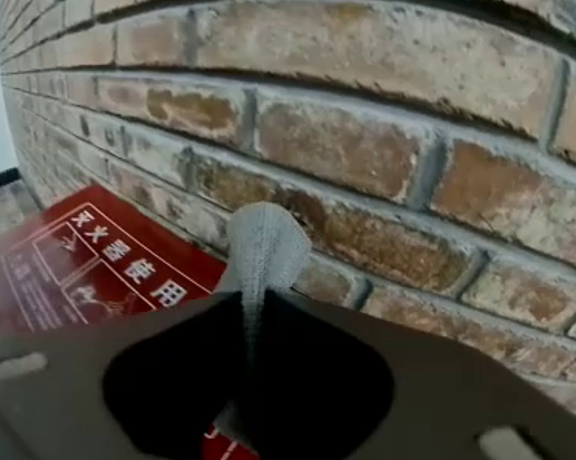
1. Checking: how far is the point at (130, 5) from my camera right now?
Depth: 12.7 centimeters.
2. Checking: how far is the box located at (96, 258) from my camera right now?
Depth: 18.4 centimeters.
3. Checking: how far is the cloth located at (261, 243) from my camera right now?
Depth: 11.0 centimeters.
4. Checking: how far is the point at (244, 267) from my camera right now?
Depth: 10.6 centimeters.
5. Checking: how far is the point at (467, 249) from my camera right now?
Depth: 13.8 centimeters.
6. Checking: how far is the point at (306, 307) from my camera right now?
Depth: 8.8 centimeters.
